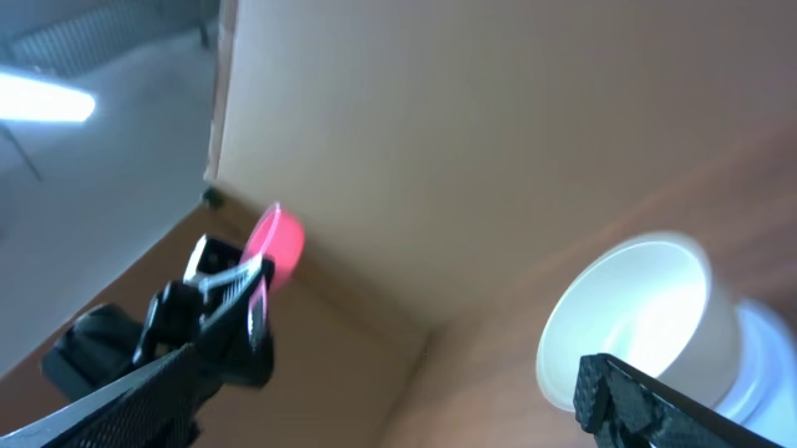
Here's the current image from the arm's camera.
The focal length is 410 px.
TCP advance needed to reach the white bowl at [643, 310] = 25cm
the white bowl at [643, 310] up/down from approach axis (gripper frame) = 17cm down
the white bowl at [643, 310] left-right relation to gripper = Right
